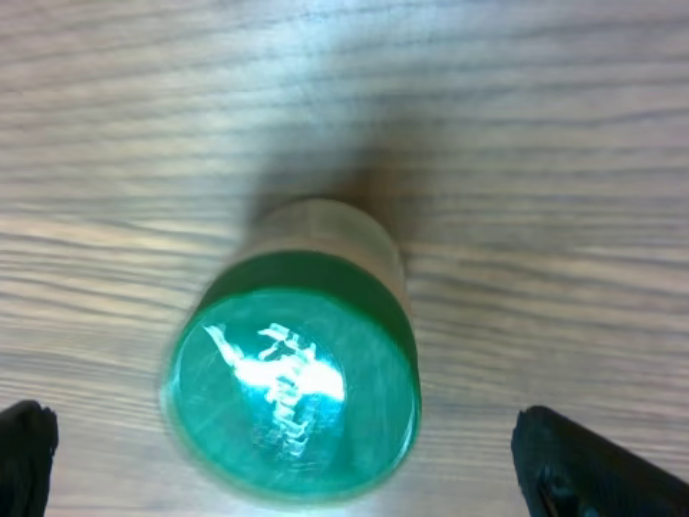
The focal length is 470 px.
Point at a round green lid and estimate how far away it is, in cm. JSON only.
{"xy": [293, 387], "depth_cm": 11.1}
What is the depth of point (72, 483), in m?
0.261
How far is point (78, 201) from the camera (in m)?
0.198
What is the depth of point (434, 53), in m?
0.159
